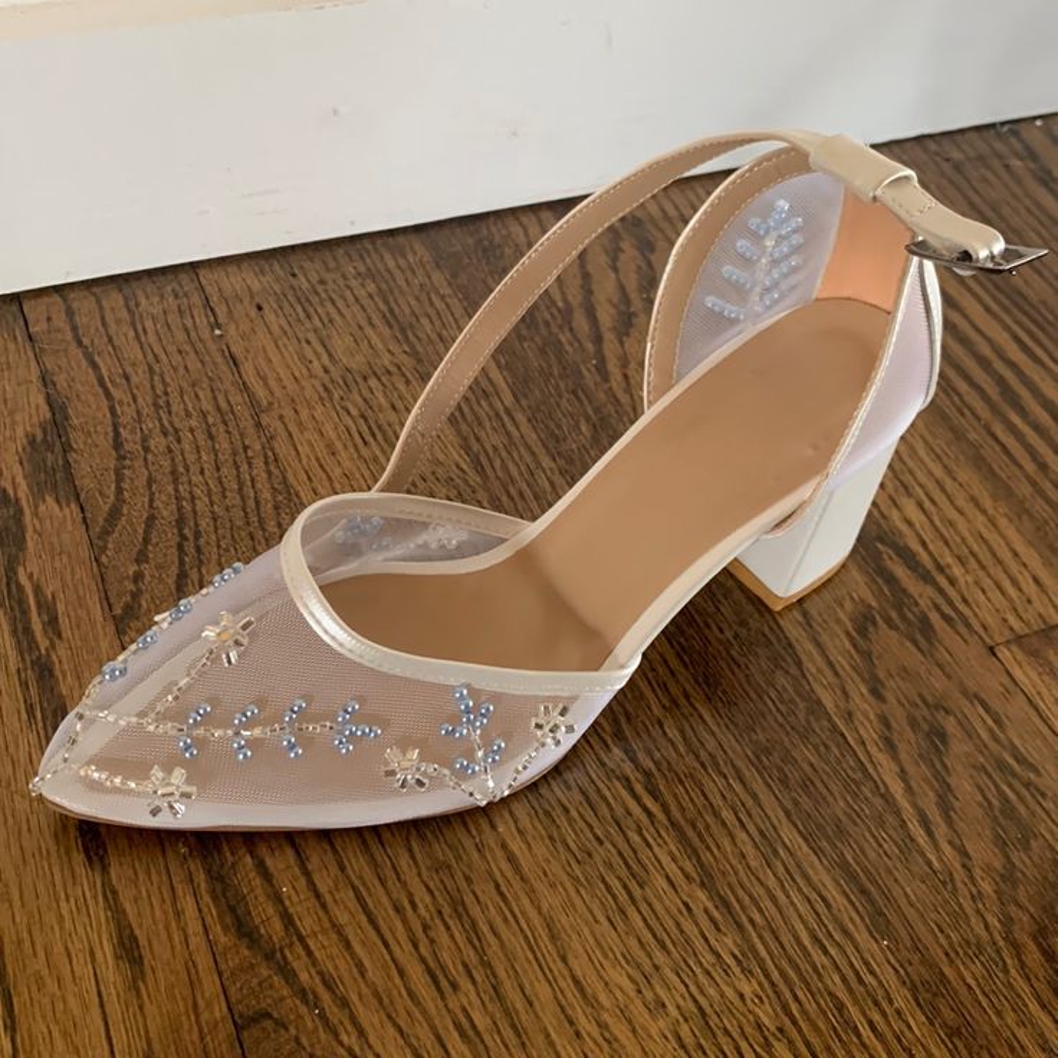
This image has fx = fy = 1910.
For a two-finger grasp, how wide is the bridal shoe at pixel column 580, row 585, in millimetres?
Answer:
Approximately 80 mm
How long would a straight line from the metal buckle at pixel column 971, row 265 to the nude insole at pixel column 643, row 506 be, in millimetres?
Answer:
Approximately 109 mm
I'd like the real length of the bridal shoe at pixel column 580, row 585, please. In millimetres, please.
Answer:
Approximately 234 mm
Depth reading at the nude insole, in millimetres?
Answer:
Approximately 455 mm
